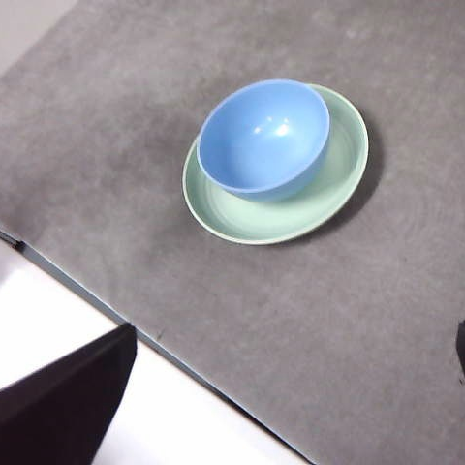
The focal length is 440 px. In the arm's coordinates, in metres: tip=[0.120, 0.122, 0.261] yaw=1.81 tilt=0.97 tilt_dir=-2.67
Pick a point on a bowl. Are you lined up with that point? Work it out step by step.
Bowl: pixel (263, 138)
Spot straight below the gripper: (402, 441)
Offset right in the picture: about -0.108 m
Offset up in the picture: about 0.300 m
Picture right, in the arm's axes = (cos(yaw), sin(yaw)) = (cos(1.81), sin(1.81)) = (-0.237, 0.972)
Picture up, in the arm's axes = (-sin(yaw), cos(yaw)) = (-0.972, -0.237)
Move = offset right * picture right + offset up * picture up = -0.108 * (-0.237, 0.972) + 0.300 * (-0.972, -0.237) = (-0.266, -0.176) m
Target = tip + move = (0.120, 0.122) + (-0.266, -0.176) = (-0.146, -0.054) m
Length of the move = sqrt((-0.266)^2 + (-0.176)^2) = 0.319 m
Lined up (within 0.02 m)? 0.319 >= 0.02, so no
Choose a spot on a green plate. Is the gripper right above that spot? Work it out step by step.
Green plate: pixel (237, 220)
Spot straight below the gripper: (402, 441)
Offset right in the picture: about -0.139 m
Offset up in the picture: about 0.208 m
Picture right, in the arm's axes = (cos(yaw), sin(yaw)) = (cos(1.81), sin(1.81)) = (-0.237, 0.972)
Picture up, in the arm's axes = (-sin(yaw), cos(yaw)) = (-0.972, -0.237)
Move = offset right * picture right + offset up * picture up = -0.139 * (-0.237, 0.972) + 0.208 * (-0.972, -0.237) = (-0.169, -0.184) m
Target = tip + move = (0.120, 0.122) + (-0.169, -0.184) = (-0.049, -0.062) m
Length of the move = sqrt((-0.169)^2 + (-0.184)^2) = 0.250 m
Lined up (within 0.02 m)? 0.250 >= 0.02, so no
